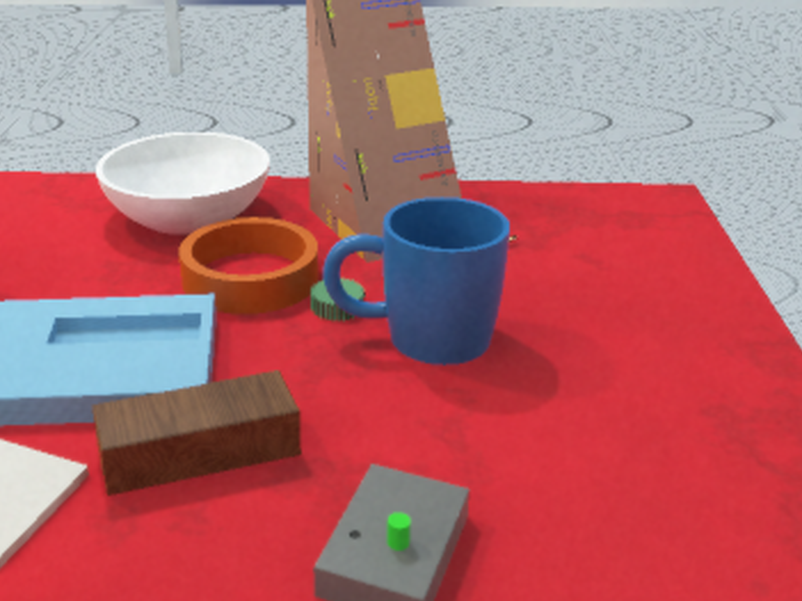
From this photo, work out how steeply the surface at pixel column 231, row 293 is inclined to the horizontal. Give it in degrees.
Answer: About 89 degrees
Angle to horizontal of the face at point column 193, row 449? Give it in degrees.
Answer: About 90 degrees
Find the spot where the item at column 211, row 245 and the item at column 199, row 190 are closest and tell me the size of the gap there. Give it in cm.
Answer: About 0.9 cm
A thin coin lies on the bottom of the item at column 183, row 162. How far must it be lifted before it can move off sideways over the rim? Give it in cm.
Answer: About 4.1 cm
